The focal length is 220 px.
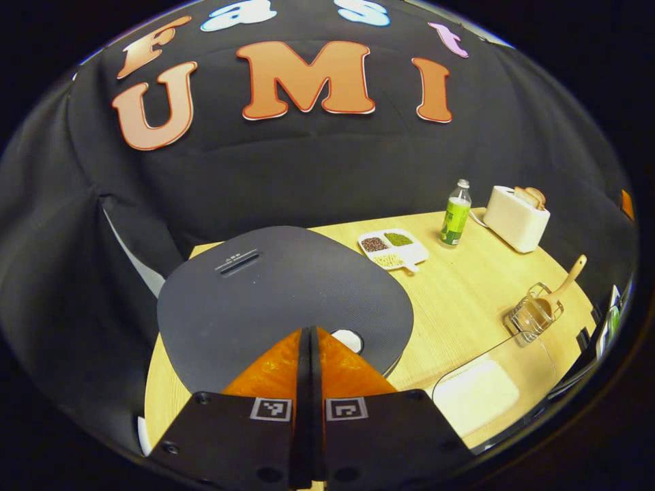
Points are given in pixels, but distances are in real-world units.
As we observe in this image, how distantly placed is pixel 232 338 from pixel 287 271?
3.66 inches

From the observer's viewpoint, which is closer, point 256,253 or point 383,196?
point 256,253

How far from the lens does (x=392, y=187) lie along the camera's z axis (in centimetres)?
68.0

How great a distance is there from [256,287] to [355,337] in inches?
4.12

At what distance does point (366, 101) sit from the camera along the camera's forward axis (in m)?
0.477

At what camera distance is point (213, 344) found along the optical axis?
0.139m

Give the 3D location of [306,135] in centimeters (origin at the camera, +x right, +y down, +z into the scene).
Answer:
(-5.1, -34.2, 52.5)

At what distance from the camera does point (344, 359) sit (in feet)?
0.345

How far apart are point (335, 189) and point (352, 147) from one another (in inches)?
6.28

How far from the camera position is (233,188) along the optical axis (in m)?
0.597

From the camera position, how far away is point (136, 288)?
0.636 meters

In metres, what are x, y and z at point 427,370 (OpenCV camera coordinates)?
(0.163, 0.219, 0.263)

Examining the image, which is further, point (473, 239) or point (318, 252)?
point (473, 239)

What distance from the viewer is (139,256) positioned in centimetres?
69.3

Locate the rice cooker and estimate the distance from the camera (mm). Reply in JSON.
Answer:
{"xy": [284, 293], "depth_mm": 189}

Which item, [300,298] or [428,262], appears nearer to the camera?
[300,298]

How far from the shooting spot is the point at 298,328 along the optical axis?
0.519 ft

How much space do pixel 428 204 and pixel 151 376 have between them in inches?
38.80
